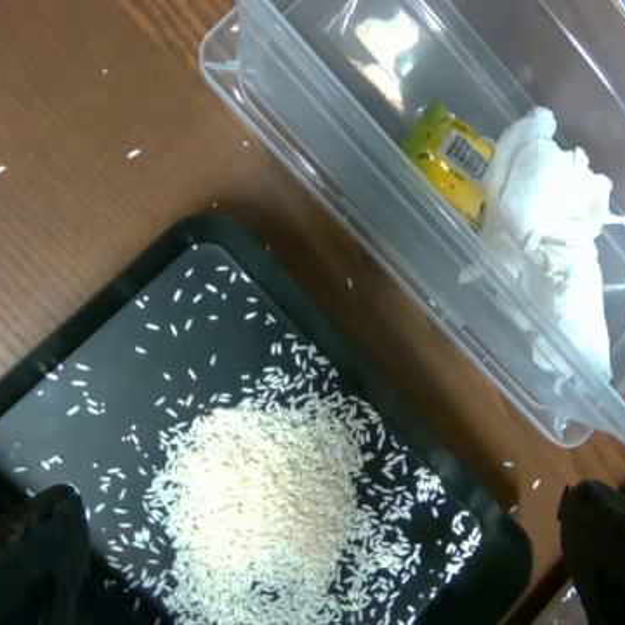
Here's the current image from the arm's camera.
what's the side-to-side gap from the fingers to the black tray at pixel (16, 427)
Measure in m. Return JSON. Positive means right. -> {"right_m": -0.152}
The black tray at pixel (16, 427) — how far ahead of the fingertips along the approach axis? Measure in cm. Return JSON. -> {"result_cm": 15.6}
